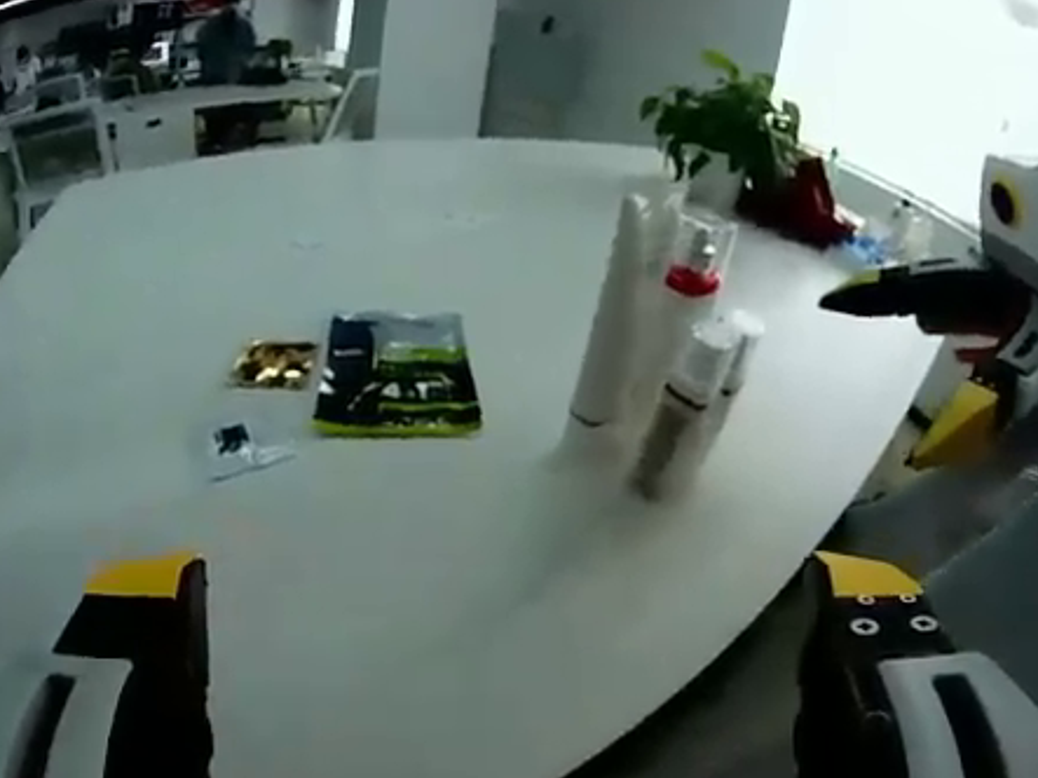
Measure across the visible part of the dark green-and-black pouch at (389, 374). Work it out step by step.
Actual size ≈ 11.9 cm
Endpoints: (319, 374), (472, 374)
Size in pixels = 472 - 319 = 153 px
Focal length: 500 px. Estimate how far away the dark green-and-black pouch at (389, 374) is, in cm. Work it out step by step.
Distance from the camera = focal length * actual size / size in pixels = 500 * 11.9 / 153 = 38.9 cm
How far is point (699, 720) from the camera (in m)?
0.195
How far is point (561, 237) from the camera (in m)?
0.689
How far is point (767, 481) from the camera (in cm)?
32.7
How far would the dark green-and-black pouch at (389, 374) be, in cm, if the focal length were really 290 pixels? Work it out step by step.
Distance from the camera = focal length * actual size / size in pixels = 290 * 11.9 / 153 = 22.6 cm
